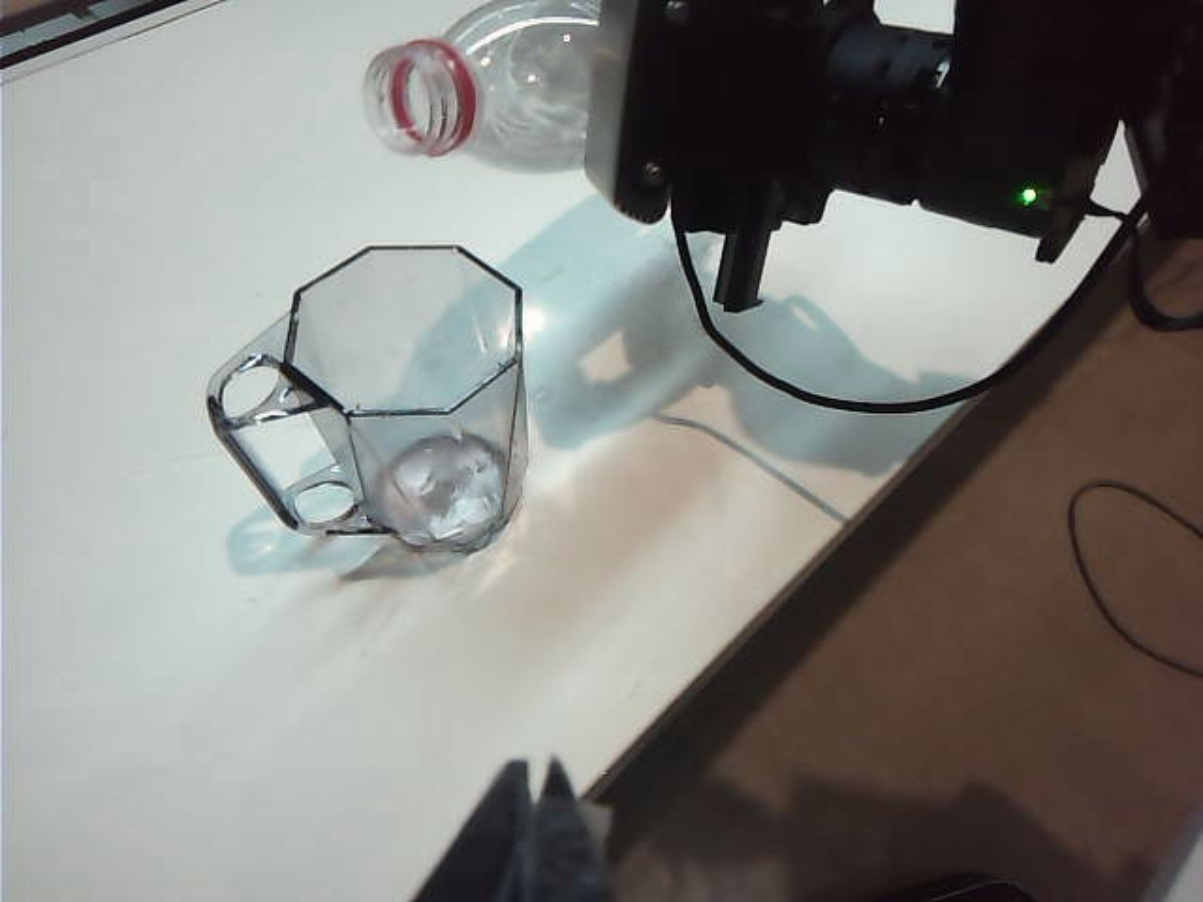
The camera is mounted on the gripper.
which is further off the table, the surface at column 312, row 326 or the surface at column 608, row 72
the surface at column 608, row 72
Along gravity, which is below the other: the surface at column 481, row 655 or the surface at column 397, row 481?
the surface at column 481, row 655
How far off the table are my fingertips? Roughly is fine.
~213 millimetres
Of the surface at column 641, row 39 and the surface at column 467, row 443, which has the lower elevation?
the surface at column 467, row 443
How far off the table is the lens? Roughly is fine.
~313 millimetres
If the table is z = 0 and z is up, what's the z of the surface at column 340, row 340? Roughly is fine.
~81 millimetres
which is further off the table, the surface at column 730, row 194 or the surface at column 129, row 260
the surface at column 730, row 194
